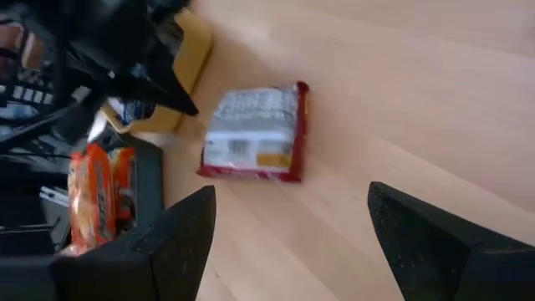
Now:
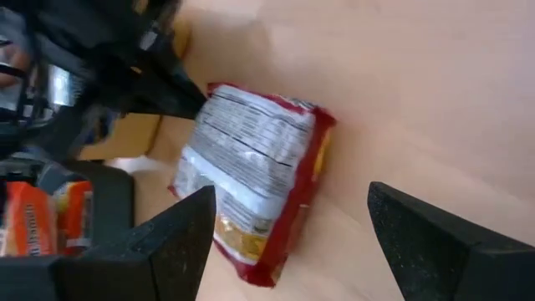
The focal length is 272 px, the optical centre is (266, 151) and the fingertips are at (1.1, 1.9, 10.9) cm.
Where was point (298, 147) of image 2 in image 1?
[293, 103]
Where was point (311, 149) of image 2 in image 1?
[300, 104]
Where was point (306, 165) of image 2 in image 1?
[300, 112]
